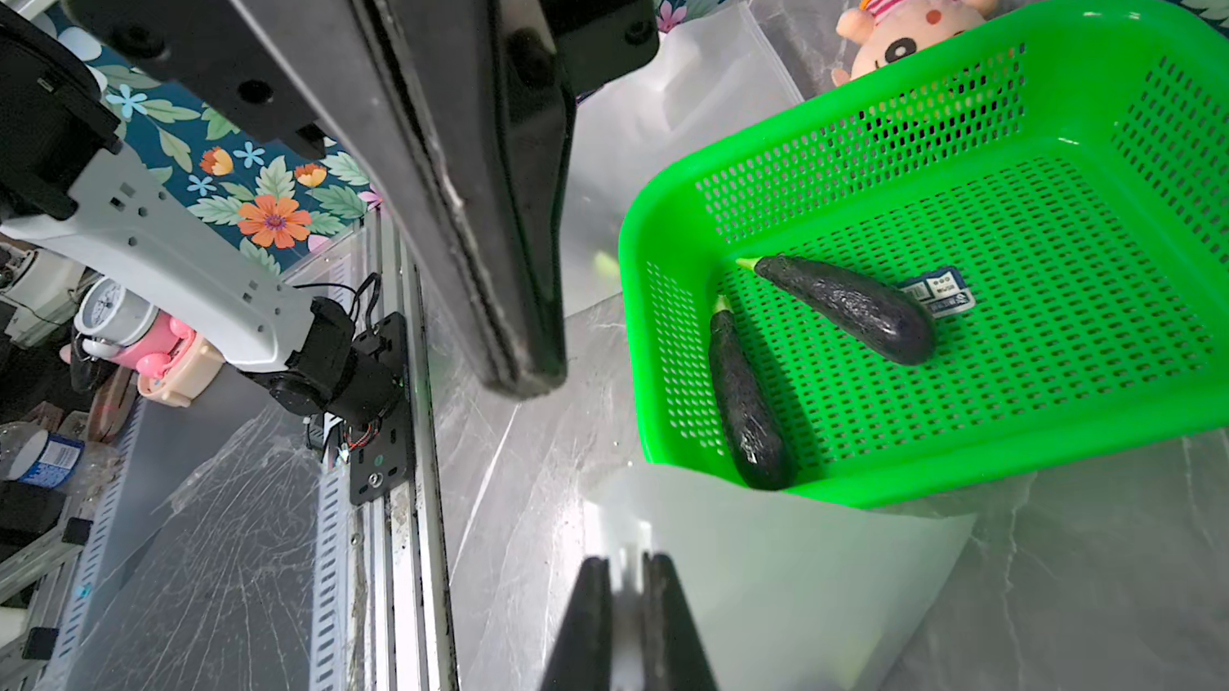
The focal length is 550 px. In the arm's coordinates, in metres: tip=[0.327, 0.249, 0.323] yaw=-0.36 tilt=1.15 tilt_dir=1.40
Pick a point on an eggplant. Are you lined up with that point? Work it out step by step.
Eggplant: at (860, 305)
Going straight down, the gripper lands at: (820, 687)
Error right in the image ≈ 0.075 m
Error up in the image ≈ 0.204 m
Image right, in the arm's axes = (cos(yaw), sin(yaw)) = (cos(-0.36), sin(-0.36)) = (0.936, -0.352)
Image up, in the arm's axes = (-sin(yaw), cos(yaw)) = (0.352, 0.936)
Move = error right × image right + error up × image up = 0.075 × (0.936, -0.352) + 0.204 × (0.352, 0.936) = (0.142, 0.165) m
Target = tip + move = (0.327, 0.249) + (0.142, 0.165) = (0.469, 0.414) m
Length of the move = √(0.142² + 0.165²) = 0.218 m
Lined up (within 0.02 m)? 0.218 ≥ 0.02, so no
